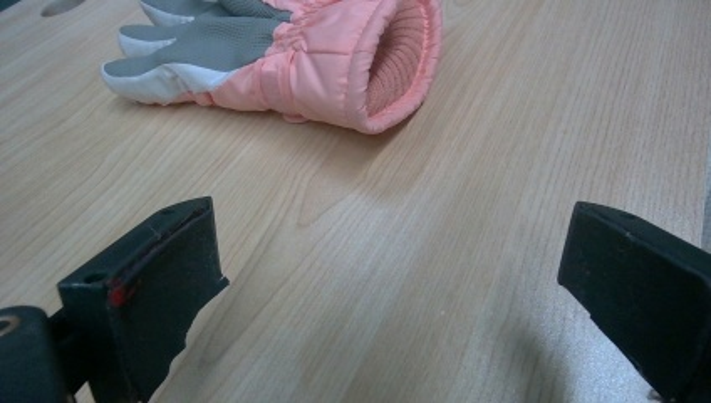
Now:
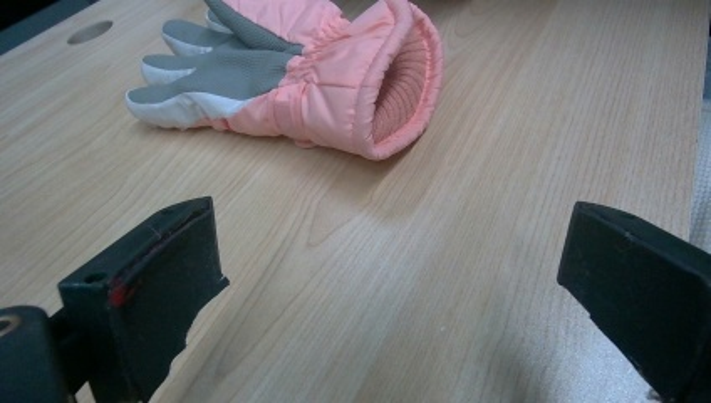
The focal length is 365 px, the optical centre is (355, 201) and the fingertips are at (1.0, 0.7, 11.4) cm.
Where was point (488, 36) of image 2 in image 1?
[489, 4]
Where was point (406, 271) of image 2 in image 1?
[403, 251]
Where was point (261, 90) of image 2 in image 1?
[247, 60]
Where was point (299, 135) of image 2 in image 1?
[288, 108]
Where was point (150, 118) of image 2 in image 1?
[128, 93]
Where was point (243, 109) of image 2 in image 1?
[228, 82]
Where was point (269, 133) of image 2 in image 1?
[256, 107]
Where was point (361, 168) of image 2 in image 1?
[354, 143]
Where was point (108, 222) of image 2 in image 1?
[85, 203]
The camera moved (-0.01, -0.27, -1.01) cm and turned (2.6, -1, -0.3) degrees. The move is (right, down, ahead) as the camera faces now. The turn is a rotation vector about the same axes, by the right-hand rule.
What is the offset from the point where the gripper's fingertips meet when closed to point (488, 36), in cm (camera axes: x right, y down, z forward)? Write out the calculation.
Match in image 1: (489, 4)
Lens distortion: small
Corrected for the turn = (489, 4) rotated by (-2.6, 1, 0.3) degrees = (494, 24)
Disparity in y = 24 - 36 = -12 px
Pixels from centre = 24 - 201 = -177 px
Depth = (focal length * move down - pixels from centre * move ahead) / disparity = (365 * (-0.27) - (-177) * (-1.01)) / (-12) = (-98.55 - 178.77) / (-12) = -277.32 / (-12) = 23.1 cm
Right of the camera = (x - centre x) * depth / focal length = (488 - 355) * 23.1 / 365 = 8.4 cm
Down from the camera = (y - centre y) * depth / focal length = (36 - 201) * 23.1 / 365 = -10.4 cm
Offset = (right, down, depth) - fingertips = (8.4, -10.4, 23.1) - (1.0, 0.7, 11.4) = (7.4, -11.1, 11.7) cm
Between the fingers? no
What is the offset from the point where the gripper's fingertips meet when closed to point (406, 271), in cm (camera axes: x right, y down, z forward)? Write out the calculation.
Match in image 1: (403, 251)
Lens distortion: small
Corrected for the turn = (403, 251) rotated by (-2.6, 1, 0.3) degrees = (410, 268)
Disparity in x = 410 - 406 = 4 px, too small to triangulate
Estimated depth ~ 14.2 cm
Right of the camera = (x - centre x) * depth / focal length = (406 - 355) * 14.2 / 365 = 2.0 cm
Down from the camera = (y - centre y) * depth / focal length = (271 - 201) * 14.2 / 365 = 2.7 cm
Offset = (right, down, depth) - fingertips = (2.0, 2.7, 14.2) - (1.0, 0.7, 11.4) = (1.0, 2.0, 2.8) cm
Between the fingers? no
